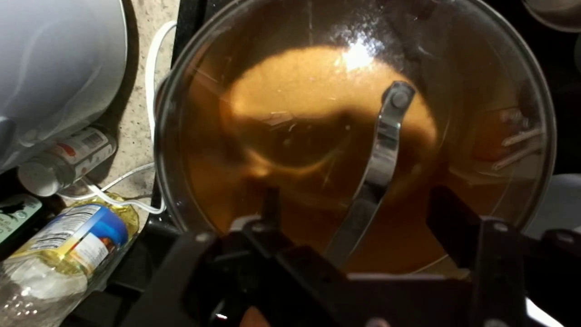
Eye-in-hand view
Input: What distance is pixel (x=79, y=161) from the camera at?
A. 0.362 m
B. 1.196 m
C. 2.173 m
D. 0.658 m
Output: A. 0.362 m
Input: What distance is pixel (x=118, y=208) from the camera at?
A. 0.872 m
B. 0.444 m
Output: B. 0.444 m
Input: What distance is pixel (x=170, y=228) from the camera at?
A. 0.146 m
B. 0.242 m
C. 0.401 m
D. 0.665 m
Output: C. 0.401 m
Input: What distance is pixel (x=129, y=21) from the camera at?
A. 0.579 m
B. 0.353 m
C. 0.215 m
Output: B. 0.353 m
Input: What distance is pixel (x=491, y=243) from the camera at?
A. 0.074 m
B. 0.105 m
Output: B. 0.105 m
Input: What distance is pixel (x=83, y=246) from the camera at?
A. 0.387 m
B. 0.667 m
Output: A. 0.387 m
